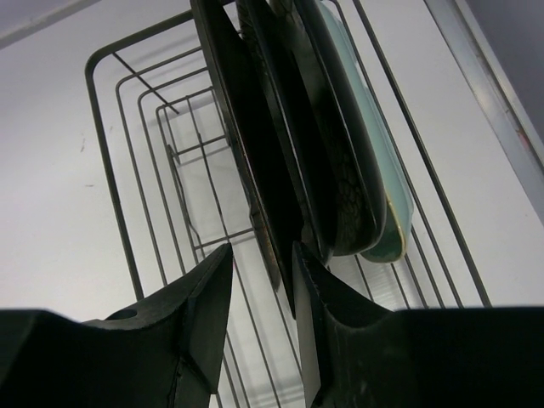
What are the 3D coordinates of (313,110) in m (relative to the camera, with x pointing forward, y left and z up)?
(0.173, -0.020, 0.050)

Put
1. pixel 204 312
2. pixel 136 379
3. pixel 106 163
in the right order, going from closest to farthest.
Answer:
pixel 136 379 → pixel 204 312 → pixel 106 163

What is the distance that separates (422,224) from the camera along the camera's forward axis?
34.7 cm

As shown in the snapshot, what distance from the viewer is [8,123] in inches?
17.43

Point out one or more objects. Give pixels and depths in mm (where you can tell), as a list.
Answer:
- teal-centred plate [246,127]: 157 mm
- mint-green plate [390,195]
- black plate [340,170]: 169 mm

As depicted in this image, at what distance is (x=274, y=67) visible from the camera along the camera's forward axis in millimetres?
160

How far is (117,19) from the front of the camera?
444 mm

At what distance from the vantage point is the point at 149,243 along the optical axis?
1.277 ft

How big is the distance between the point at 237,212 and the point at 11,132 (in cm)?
33.0

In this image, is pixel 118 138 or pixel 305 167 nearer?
pixel 305 167

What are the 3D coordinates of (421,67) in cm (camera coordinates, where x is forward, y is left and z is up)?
(37.2, -16.5, 15.5)

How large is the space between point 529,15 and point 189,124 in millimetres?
373

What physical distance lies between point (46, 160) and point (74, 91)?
0.10m

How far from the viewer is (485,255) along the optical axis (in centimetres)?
33.3

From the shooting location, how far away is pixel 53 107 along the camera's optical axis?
1.433 feet

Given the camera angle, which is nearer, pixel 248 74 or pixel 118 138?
pixel 248 74

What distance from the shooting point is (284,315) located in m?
0.35

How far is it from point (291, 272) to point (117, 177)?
0.33 m
